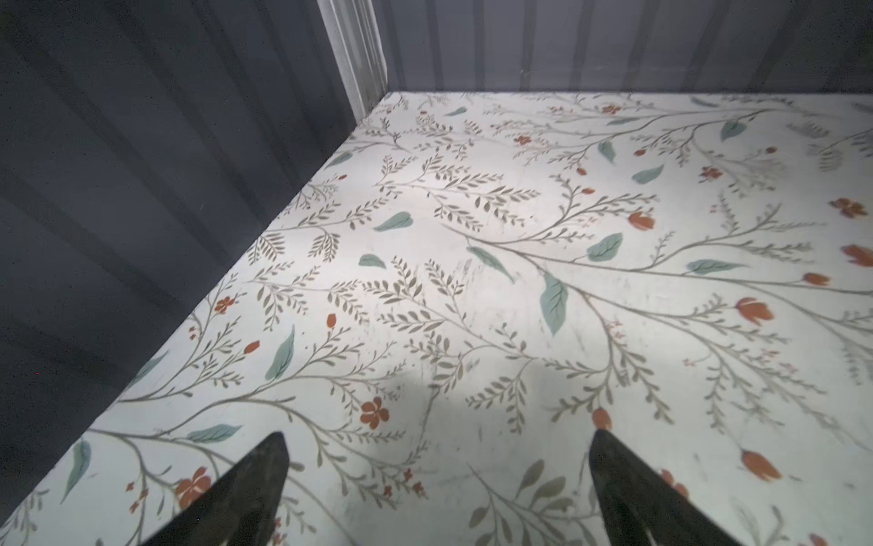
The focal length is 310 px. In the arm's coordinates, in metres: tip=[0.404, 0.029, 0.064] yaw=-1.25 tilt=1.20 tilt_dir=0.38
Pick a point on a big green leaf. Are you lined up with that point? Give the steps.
Big green leaf: at (553, 300)
Where the gripper would land if lowered vertically: (451, 482)
Gap right in the picture ≈ 0.063 m
Gap up in the picture ≈ 0.082 m
Picture right, in the arm's axes = (cos(yaw), sin(yaw)) = (cos(-1.25), sin(-1.25)) = (0.315, -0.949)
Picture up, in the arm's axes = (-sin(yaw), cos(yaw)) = (0.949, 0.315)
Move = gap right × picture right + gap up × picture up = 0.063 × (0.315, -0.949) + 0.082 × (0.949, 0.315) = (0.098, -0.034) m
New position = tip + move = (0.404, 0.029) + (0.098, -0.034) = (0.502, -0.005) m
Length of the move = √(0.098² + (-0.034)²) = 0.104 m
Lined up (within 0.02 m)? 0.104 ≥ 0.02, so no
